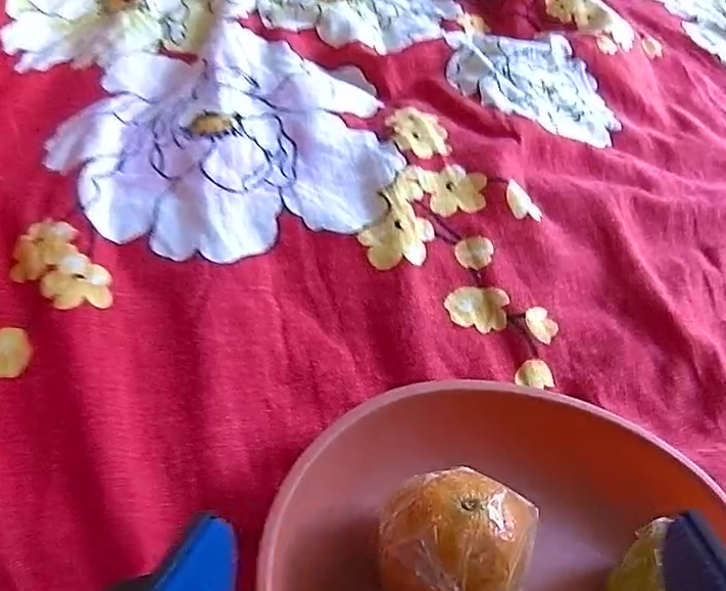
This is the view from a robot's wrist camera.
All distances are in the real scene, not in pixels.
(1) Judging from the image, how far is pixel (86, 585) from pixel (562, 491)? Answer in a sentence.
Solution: Between pixel (86, 585) and pixel (562, 491), the distance is 14.0 cm.
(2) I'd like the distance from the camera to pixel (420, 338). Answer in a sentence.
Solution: In camera coordinates, pixel (420, 338) has a depth of 20.6 cm.
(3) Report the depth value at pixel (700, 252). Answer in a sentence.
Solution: The camera's distance to pixel (700, 252) comes out to 26.6 cm.
